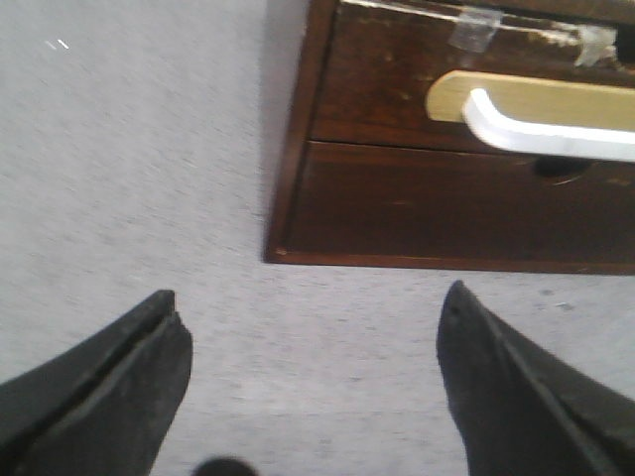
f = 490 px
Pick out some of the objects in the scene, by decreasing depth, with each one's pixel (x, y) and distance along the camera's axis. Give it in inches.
dark brown wooden cabinet: [366, 177]; 11.3 in
white plastic handle: [494, 128]; 9.2 in

